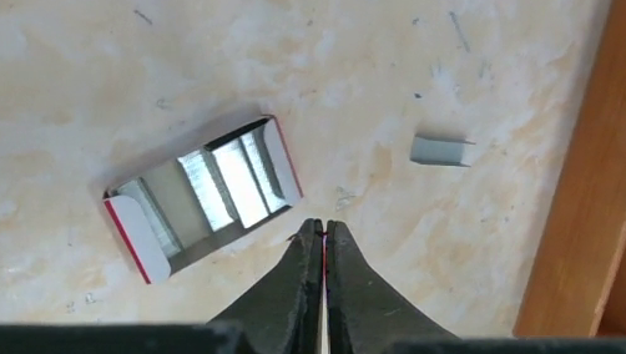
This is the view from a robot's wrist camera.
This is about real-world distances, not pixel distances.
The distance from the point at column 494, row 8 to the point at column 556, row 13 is 51 mm.
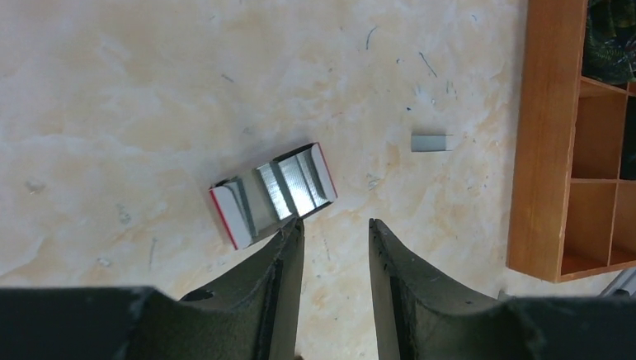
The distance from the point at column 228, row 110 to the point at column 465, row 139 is 195 mm.
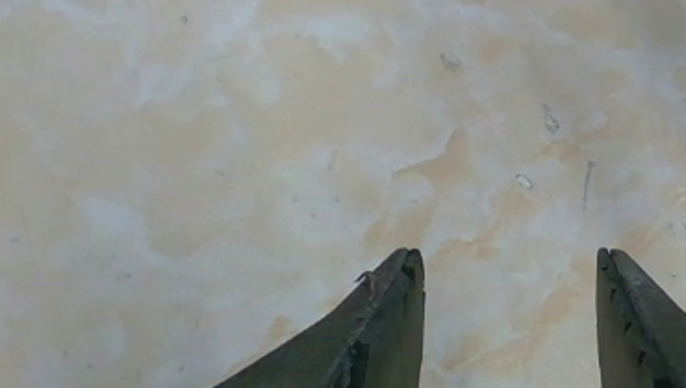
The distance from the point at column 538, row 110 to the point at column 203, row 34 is 108 mm.
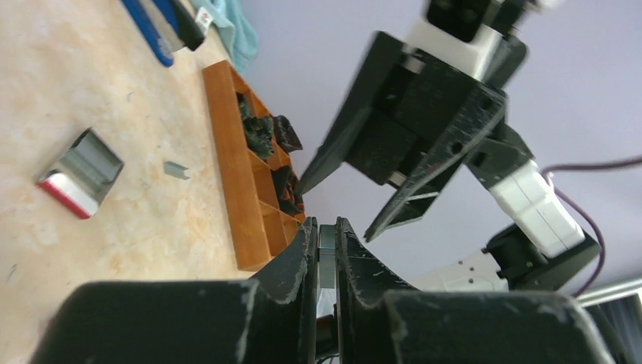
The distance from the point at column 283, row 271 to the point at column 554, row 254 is 471 mm.
